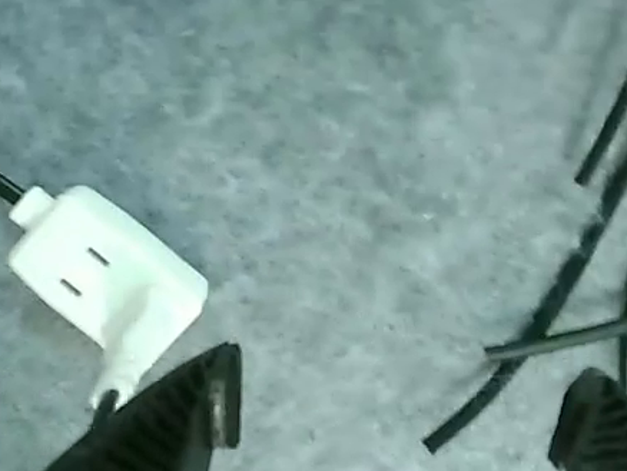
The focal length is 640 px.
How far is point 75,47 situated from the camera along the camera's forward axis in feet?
0.562

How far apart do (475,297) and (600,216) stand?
4.3 centimetres

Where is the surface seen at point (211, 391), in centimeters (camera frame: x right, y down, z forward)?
(-1.8, 2.8, 11.3)

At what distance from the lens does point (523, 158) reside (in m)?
0.188

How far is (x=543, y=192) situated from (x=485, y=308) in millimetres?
39

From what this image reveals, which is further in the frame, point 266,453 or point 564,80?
point 266,453

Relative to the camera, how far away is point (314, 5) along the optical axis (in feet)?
0.565

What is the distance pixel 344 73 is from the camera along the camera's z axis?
17.8cm

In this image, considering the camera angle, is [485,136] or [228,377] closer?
[228,377]

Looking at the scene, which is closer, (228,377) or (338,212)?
(228,377)

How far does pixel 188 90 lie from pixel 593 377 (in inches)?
4.82

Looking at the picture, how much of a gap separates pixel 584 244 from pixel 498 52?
6.3 cm

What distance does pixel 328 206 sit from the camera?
18.8 cm

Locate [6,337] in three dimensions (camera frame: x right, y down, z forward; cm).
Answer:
(-9.3, 3.1, 19.3)

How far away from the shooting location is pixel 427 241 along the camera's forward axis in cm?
19.3

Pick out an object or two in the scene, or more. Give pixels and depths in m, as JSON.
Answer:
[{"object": "white two-slot connector", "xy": [106, 278], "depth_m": 0.172}]

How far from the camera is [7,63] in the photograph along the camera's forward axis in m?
0.171

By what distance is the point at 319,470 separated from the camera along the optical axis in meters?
0.213
